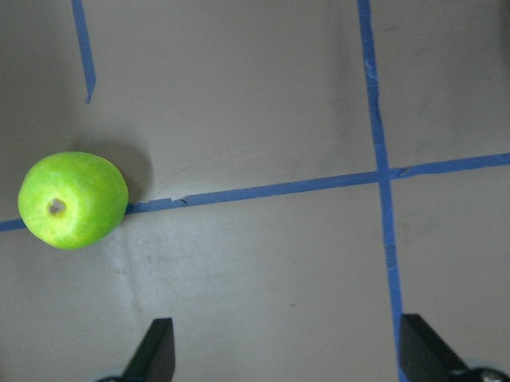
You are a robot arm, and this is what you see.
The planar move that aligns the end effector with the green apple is 0.15 m to the left and 0.04 m up.
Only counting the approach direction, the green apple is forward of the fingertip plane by 0.12 m.
